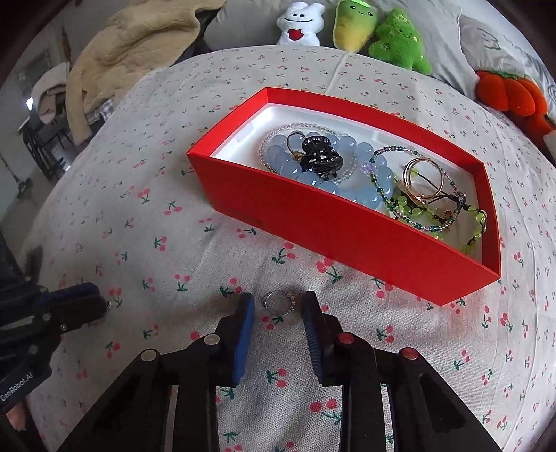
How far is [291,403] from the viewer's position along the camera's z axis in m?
0.09

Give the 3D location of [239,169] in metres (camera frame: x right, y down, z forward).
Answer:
(-0.019, -0.035, 0.097)

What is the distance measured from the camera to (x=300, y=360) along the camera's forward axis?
0.325 ft

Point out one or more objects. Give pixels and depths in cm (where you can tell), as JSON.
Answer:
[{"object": "beige blanket", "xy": [138, 45]}, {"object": "small beaded ring", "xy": [291, 299]}, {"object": "orange plush", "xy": [507, 93]}, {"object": "blue bead bracelet", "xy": [288, 163]}, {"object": "red box", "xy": [312, 226], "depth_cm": 10.8}]

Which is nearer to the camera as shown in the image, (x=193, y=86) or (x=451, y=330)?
(x=451, y=330)

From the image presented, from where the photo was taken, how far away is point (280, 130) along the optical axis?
0.14m

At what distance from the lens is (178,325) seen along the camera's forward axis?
4.33 inches

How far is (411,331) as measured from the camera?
0.329 ft

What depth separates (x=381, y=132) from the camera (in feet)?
0.40

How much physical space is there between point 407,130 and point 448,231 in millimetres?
76

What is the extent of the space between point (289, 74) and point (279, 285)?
0.32 meters

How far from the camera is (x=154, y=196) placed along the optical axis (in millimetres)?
155

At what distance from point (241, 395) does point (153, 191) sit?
0.17m

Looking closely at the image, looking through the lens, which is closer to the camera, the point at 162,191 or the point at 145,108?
the point at 162,191

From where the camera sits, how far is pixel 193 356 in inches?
2.60

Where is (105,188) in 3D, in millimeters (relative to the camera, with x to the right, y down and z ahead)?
(-193, -62, 174)

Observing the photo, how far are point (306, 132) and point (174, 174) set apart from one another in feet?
0.39

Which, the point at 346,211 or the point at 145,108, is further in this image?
the point at 145,108
